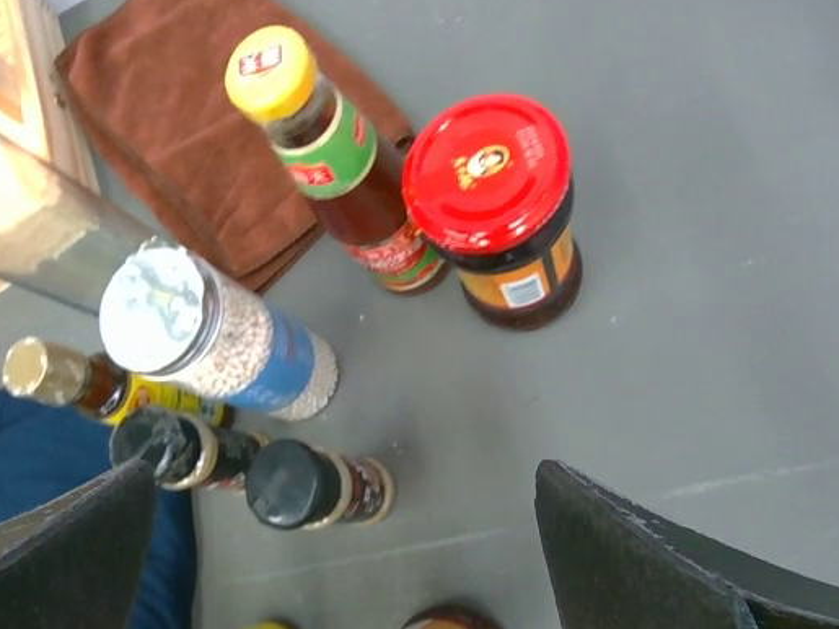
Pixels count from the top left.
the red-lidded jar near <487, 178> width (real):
6.3cm
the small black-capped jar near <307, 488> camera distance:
28.2cm
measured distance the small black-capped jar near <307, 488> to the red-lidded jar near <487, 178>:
14.9cm
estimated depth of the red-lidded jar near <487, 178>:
24.7cm
